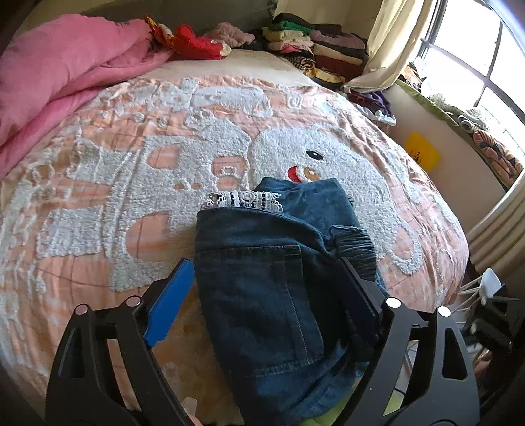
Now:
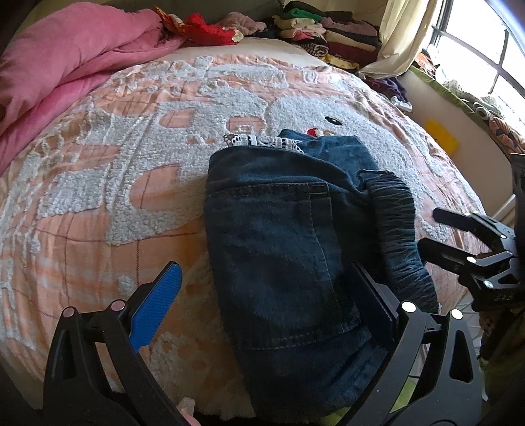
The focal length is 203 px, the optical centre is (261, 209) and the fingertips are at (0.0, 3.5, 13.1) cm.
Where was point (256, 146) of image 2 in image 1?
[238, 207]
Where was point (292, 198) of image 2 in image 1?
[269, 260]
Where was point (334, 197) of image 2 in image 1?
[305, 258]
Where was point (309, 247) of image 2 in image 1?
[282, 302]
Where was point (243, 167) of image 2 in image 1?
[226, 230]
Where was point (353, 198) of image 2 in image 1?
[322, 258]
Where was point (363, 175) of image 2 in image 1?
[333, 231]
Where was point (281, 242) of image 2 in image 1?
[260, 299]
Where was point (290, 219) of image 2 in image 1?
[267, 277]
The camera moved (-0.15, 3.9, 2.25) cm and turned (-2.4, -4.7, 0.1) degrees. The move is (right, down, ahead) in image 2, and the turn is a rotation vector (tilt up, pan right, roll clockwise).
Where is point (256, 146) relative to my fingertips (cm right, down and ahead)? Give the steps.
In image 1: (238, 207)
Lens distortion: small
With the camera's turn undone = (238, 207) rotated by (2.4, 4.7, -0.1) degrees = (255, 199)
Disparity in y = 199 - 146 = 53 px
Pixels from centre = 199 - 209 = -10 px
Depth = (focal length * move down - pixels from centre * move ahead) / disparity = (203 * 3.9 - (-10) * 2.25) / 53 = (791.7 - (-22.5)) / 53 = 814.2 / 53 = 15.4 cm
Right of the camera ~ -0.4 cm
Down from the camera ~ -5.0 cm
From the fingertips = (right, down, depth) - fingertips = (-0.4, -5.0, 15.4) - (0.0, 3.5, 13.1) = (-0.4, -8.5, 2.3) cm
Would the fingertips close on that exact spot? no
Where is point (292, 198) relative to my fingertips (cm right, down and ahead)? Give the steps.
In image 1: (269, 260)
Lens distortion: small
With the camera's turn undone = (269, 260) rotated by (2.4, 4.7, -0.1) degrees = (286, 251)
Disparity in y = 251 - 198 = 53 px
Pixels from centre = 251 - 209 = 42 px
Depth = (focal length * move down - pixels from centre * move ahead) / disparity = (203 * 3.9 - 42 * 2.25) / 53 = (791.7 - 94.5) / 53 = 697.2 / 53 = 13.2 cm
Right of the camera = (x - centre x) * depth / focal length = (292 - 261) * 13.2 / 203 = 2.0 cm
Down from the camera = (y - centre y) * depth / focal length = (198 - 209) * 13.2 / 203 = -0.7 cm
From the fingertips = (right, down, depth) - fingertips = (2.0, -0.7, 13.2) - (0.0, 3.5, 13.1) = (2.0, -4.2, 0.1) cm
Would the fingertips close on that exact spot? no
